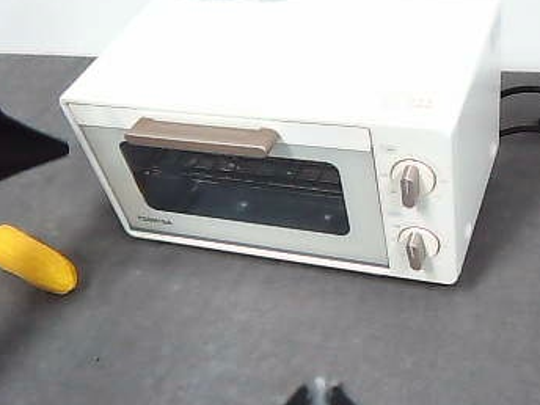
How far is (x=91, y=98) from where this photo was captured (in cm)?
64.9

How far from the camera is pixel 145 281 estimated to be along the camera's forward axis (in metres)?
0.752

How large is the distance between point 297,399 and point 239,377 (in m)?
0.531

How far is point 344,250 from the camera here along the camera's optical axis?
2.172 feet

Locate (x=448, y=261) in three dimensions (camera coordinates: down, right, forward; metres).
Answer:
(0.052, 0.159, 0.619)

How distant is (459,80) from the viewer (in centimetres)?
56.0

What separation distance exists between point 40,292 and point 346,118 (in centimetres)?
40.7

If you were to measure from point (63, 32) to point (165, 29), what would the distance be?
474 mm

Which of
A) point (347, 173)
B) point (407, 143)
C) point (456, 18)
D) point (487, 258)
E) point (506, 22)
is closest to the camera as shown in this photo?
point (407, 143)

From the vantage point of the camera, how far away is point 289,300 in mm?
694

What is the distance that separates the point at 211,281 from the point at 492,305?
0.930ft

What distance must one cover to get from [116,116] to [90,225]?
227mm

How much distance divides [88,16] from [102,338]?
57.0 centimetres

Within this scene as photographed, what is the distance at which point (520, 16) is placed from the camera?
2.830 feet

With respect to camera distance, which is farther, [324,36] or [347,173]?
[324,36]

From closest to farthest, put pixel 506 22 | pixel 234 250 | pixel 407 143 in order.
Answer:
1. pixel 407 143
2. pixel 234 250
3. pixel 506 22

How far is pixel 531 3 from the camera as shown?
848 millimetres

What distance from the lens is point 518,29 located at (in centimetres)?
87.5

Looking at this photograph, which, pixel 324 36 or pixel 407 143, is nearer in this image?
pixel 407 143

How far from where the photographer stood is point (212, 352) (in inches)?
26.15

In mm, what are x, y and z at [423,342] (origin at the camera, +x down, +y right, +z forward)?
(127, 138, 624)

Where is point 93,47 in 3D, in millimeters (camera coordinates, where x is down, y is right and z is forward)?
(-234, -267, 1133)

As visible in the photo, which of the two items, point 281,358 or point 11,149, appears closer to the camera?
point 11,149
